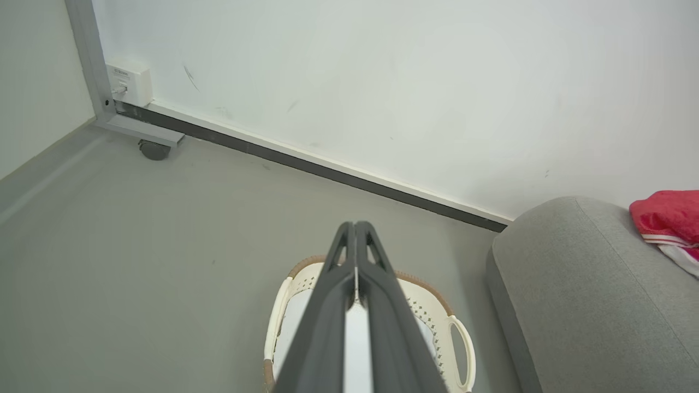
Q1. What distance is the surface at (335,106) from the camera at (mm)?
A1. 698 mm

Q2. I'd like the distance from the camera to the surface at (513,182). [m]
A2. 0.818 m

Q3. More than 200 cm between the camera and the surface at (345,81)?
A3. no

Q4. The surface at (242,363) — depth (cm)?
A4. 44.0 cm

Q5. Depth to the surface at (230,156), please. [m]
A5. 0.776 m

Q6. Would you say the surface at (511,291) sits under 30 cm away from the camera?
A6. no

